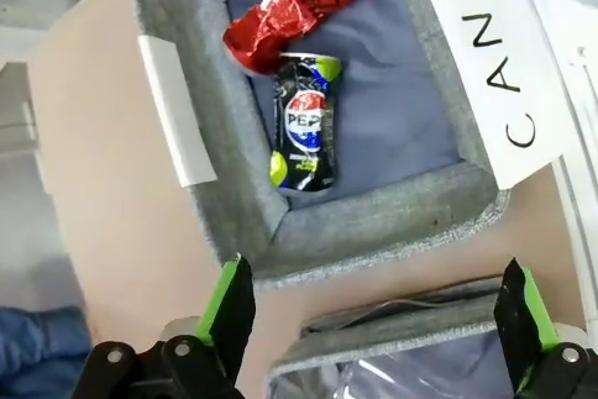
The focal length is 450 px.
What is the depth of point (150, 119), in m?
0.461
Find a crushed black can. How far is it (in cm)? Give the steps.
Pixel: (308, 79)
Opposite edges: (300, 191), (309, 54)
Apparent span = sqrt((309 - 300)^2 + (191 - 54)^2) = 137 px
Real span: about 10.8 cm
Distance = focal length * real span / apparent span = 450 * 10.8 / 137 = 35.5 cm
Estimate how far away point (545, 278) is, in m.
0.346
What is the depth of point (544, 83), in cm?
28.1
